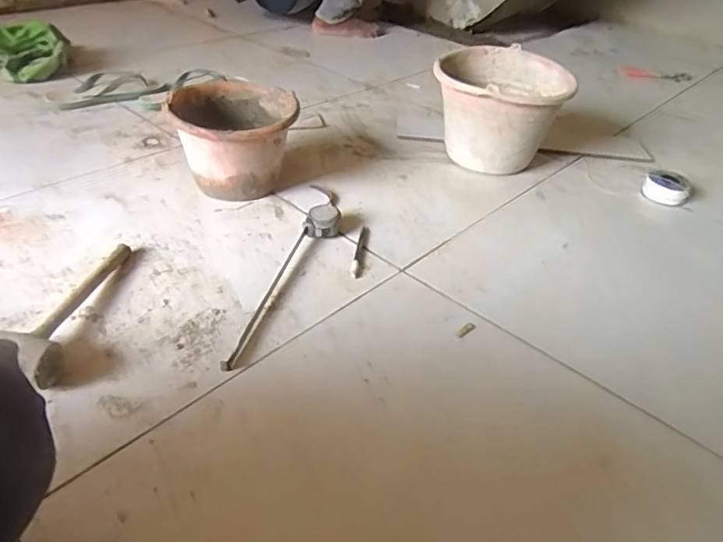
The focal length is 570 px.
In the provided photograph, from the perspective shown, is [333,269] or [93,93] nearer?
[333,269]

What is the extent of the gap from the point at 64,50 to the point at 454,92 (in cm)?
123.6

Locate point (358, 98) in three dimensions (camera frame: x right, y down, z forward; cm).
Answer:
(-0.8, -49.7, 162.9)

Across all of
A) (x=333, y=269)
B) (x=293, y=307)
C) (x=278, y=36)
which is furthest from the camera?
(x=278, y=36)

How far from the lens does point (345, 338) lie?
79.8 cm

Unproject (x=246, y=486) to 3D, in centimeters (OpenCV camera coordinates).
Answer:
(-12.3, 23.1, 60.6)

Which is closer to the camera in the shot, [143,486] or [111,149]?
[143,486]

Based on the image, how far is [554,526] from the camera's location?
0.590 metres

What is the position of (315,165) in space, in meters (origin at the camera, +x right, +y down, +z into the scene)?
(-0.101, -0.233, 1.248)

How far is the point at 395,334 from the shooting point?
809 millimetres

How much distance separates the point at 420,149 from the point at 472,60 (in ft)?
0.773

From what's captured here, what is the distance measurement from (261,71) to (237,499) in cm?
154.6

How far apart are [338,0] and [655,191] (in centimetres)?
145.8

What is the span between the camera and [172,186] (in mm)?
1122

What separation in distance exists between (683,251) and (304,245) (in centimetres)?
73.0

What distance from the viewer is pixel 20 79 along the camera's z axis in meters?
1.575

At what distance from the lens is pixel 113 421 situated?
0.660m

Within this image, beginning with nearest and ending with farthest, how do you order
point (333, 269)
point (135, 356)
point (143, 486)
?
1. point (143, 486)
2. point (135, 356)
3. point (333, 269)

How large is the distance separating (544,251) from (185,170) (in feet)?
2.412

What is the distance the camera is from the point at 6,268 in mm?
871

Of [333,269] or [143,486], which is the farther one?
[333,269]

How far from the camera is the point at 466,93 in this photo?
3.812 feet

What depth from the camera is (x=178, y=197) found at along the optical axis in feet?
3.597
